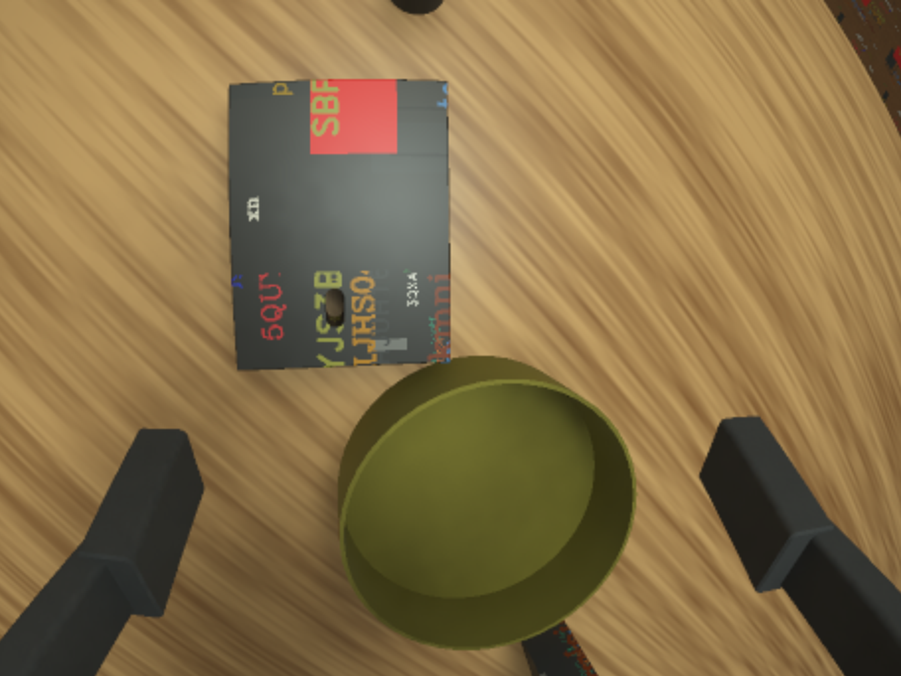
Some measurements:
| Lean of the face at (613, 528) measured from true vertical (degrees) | 0 |
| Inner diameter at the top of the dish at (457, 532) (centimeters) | 10 |
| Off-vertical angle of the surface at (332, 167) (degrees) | 90 |
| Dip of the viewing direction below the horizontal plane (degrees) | 75 |
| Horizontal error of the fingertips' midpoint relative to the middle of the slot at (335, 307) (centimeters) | 3 |
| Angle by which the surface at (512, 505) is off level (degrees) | 0 |
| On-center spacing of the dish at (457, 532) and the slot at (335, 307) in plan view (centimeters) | 9 |
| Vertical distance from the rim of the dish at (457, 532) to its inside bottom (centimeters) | 3 |
